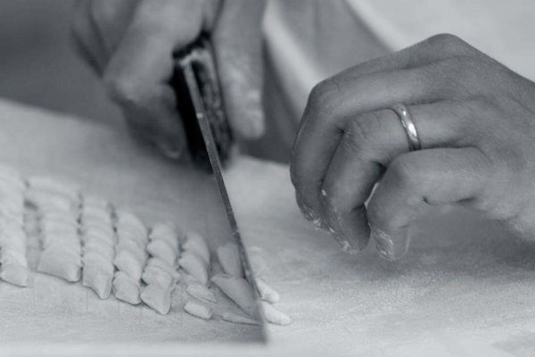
Input: Quick one: depth of the spot at (x=39, y=193)? Round it.
Output: roughly 57cm
Input: How much distance separates the camera from the knife blade located at (x=218, y=166)? Round it.
Output: roughly 51cm
Input: Range to the spot at (x=234, y=289)? Round it.
Output: roughly 49cm
Input: Which sits closer to the camera, the cut dough piece located at (x=237, y=292) or the knife, in this frame?
Output: the cut dough piece
Input: Depth to the silver ring located at (x=408, y=127), please. Round it.
Output: roughly 47cm
